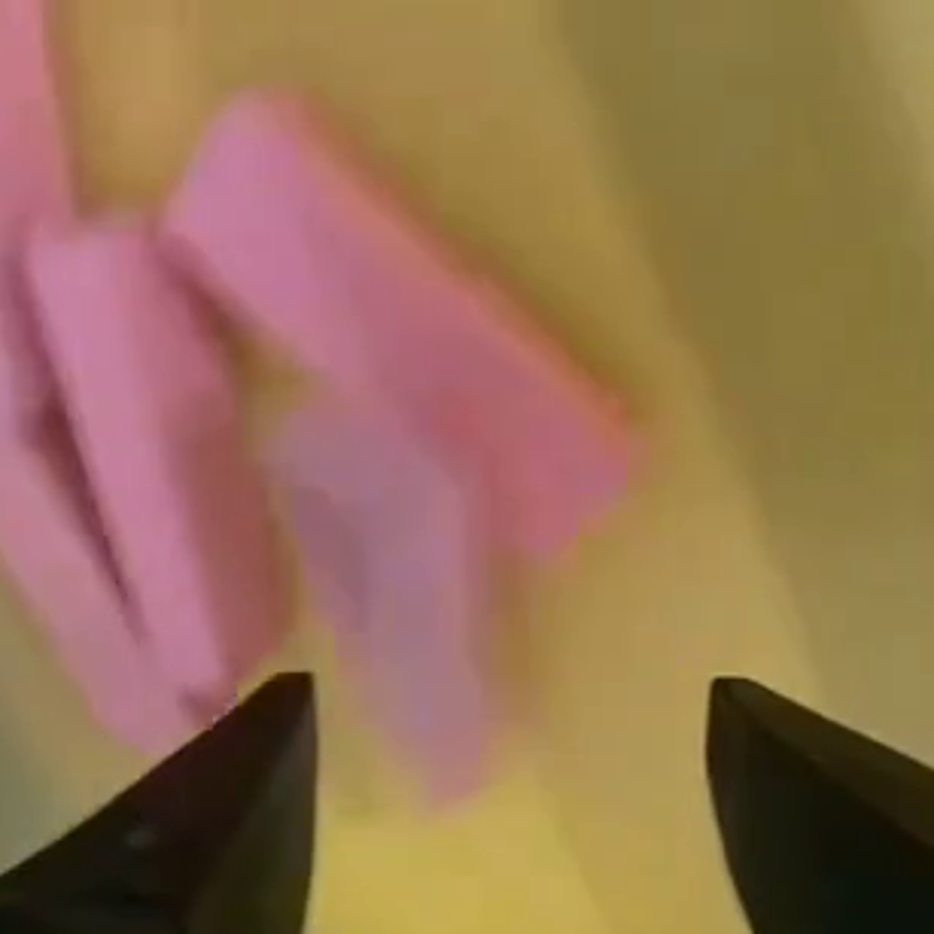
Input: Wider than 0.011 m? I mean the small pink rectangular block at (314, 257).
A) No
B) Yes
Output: B
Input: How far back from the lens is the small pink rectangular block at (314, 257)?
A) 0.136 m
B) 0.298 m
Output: A
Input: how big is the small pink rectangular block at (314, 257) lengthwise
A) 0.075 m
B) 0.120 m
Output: A
